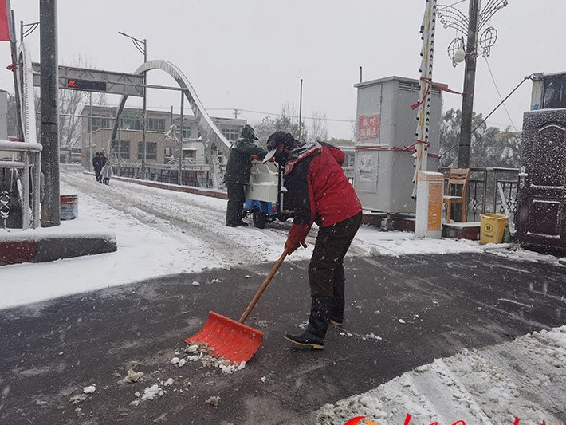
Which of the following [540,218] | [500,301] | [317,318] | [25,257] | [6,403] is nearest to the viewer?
[6,403]

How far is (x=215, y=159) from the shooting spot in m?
20.7

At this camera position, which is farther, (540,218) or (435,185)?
(435,185)

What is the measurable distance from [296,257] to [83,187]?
54.4 ft

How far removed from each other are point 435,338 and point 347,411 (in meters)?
1.51

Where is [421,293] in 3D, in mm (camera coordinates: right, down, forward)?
(1646, 967, 5120)

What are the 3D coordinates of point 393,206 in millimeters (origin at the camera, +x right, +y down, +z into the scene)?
(2604, -150, 10186)

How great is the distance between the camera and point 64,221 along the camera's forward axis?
736 cm

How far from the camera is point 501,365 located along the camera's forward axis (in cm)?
324

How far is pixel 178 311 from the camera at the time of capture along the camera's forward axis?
4361 mm

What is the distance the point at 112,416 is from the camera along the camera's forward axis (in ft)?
8.37

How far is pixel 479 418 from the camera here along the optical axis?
2.55 meters

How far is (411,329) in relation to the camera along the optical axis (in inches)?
156

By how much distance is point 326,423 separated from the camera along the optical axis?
2.48 metres

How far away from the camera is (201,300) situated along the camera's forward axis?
472cm

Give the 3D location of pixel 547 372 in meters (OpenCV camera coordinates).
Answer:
(1.95, 1.18, 3.14)

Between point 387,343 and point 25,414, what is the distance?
2.60 meters

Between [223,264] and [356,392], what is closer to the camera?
[356,392]

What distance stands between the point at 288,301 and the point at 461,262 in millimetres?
3507

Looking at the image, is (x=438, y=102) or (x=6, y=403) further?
(x=438, y=102)

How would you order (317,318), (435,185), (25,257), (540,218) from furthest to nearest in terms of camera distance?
(435,185) → (540,218) → (25,257) → (317,318)

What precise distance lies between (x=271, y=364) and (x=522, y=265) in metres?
5.25

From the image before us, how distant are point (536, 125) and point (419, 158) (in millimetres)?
2551
